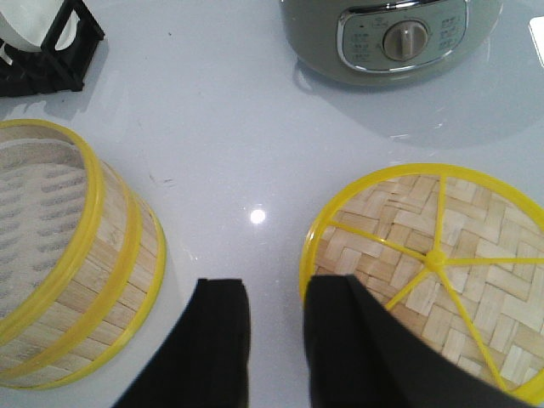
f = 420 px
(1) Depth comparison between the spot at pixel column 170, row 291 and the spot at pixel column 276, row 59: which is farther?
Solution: The spot at pixel column 276, row 59
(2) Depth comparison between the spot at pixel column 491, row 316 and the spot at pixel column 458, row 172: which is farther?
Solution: The spot at pixel column 458, row 172
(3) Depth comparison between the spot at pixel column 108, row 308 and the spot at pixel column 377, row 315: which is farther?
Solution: The spot at pixel column 108, row 308
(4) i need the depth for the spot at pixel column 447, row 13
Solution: 14.9 inches
